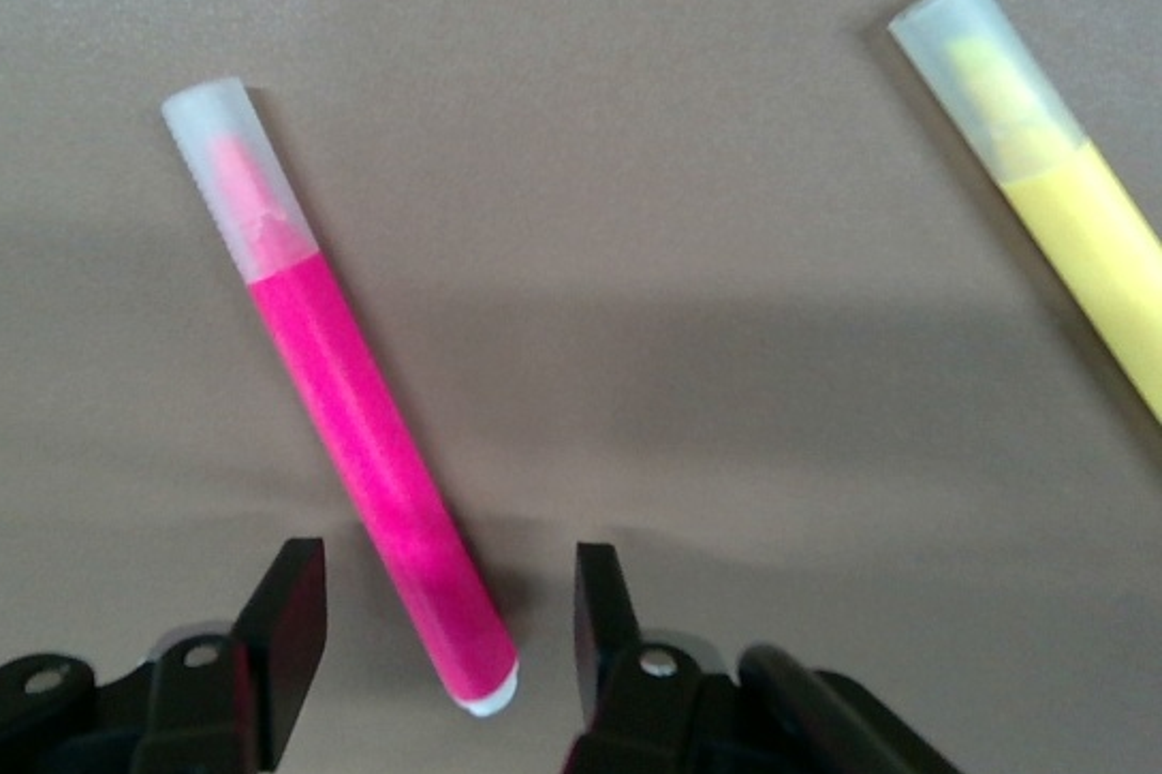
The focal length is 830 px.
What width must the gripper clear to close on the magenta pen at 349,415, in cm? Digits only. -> 1.5
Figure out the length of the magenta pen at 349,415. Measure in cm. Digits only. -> 13.0
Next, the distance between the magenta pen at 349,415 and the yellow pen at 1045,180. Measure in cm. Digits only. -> 12.9
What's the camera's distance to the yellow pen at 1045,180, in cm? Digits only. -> 14.1
